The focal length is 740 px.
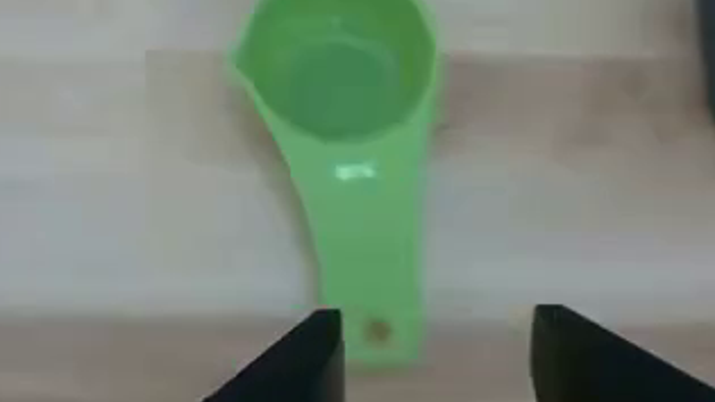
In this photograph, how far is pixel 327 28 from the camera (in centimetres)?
25.4

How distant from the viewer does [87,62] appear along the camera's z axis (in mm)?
264

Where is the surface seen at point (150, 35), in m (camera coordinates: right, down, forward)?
(-0.075, -0.060, 0.269)

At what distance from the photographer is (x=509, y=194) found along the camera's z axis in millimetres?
270

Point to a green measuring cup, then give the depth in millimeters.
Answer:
(337, 67), 255 millimeters

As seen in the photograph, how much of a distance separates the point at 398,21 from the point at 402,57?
0.040 feet

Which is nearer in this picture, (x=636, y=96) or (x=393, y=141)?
(x=393, y=141)

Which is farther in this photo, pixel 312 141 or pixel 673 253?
pixel 673 253

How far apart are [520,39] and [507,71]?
0.015m

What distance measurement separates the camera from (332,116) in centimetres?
25.0

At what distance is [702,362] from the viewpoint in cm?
26.3

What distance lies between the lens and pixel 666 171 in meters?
0.279

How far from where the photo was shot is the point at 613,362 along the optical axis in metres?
0.083

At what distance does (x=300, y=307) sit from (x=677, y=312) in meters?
0.137

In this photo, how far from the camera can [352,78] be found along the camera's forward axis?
0.838ft

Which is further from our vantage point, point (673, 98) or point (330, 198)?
point (673, 98)

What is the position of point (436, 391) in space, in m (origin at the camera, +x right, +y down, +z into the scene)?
(0.027, 0.065, 0.250)

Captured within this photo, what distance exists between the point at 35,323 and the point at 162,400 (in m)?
0.049
